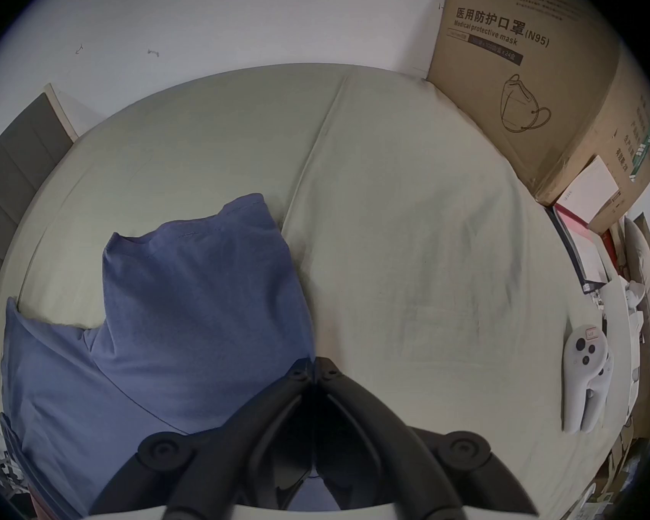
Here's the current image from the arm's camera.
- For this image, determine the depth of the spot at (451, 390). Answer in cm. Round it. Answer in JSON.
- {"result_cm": 12}
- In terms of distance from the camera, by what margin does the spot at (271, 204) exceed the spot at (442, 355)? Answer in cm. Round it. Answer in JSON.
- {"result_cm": 5}
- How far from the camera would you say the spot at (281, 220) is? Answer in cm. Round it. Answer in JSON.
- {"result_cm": 18}
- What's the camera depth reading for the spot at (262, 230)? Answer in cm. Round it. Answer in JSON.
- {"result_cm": 16}
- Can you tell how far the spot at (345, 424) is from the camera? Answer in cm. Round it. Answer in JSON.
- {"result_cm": 6}
